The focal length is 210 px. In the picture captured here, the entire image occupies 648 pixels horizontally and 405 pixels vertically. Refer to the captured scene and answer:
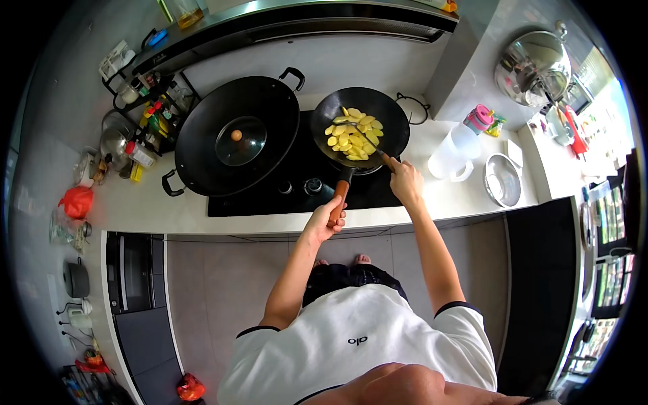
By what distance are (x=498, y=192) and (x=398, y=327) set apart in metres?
0.802

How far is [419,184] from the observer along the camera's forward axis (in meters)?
0.441

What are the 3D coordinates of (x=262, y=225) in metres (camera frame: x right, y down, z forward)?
(-0.227, 0.086, 0.727)

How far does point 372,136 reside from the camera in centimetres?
68.7

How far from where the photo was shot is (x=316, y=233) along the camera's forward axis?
45.6cm

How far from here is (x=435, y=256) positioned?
36.9cm

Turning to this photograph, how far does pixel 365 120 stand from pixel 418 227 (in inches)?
17.67

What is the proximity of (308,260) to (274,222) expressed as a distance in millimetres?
317

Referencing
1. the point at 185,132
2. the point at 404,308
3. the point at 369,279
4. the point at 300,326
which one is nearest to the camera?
the point at 300,326

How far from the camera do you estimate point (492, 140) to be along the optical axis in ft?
2.482

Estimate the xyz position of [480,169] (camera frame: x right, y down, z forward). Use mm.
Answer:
(700, -142, 733)

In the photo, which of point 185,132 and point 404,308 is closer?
point 404,308

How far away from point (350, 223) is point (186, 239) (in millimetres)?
1405

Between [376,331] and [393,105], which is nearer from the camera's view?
[376,331]

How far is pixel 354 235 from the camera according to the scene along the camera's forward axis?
140.9 cm

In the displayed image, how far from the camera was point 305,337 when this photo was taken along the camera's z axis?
23.7 cm

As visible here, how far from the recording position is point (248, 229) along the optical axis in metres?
0.717

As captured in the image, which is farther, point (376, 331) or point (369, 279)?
point (369, 279)

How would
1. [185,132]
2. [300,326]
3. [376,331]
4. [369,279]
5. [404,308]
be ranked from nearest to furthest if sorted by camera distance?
[376,331] → [300,326] → [404,308] → [369,279] → [185,132]

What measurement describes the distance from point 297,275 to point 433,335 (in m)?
0.305

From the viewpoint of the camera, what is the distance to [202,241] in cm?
137.6

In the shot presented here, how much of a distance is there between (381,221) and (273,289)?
1.389 ft

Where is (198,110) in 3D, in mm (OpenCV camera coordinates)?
(-472, -340, 619)
